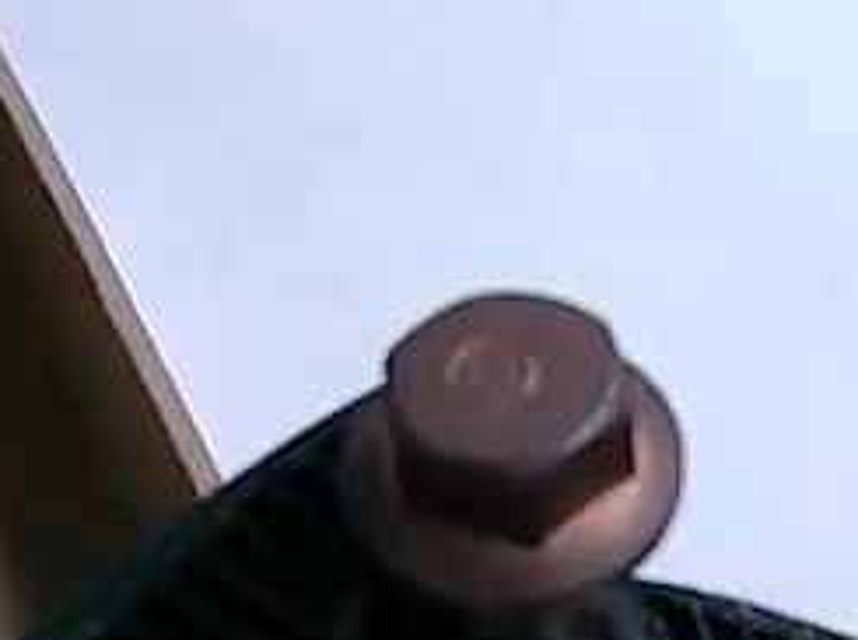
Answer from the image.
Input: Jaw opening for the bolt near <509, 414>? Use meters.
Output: 0.015
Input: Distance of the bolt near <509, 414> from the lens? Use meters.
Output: 0.098
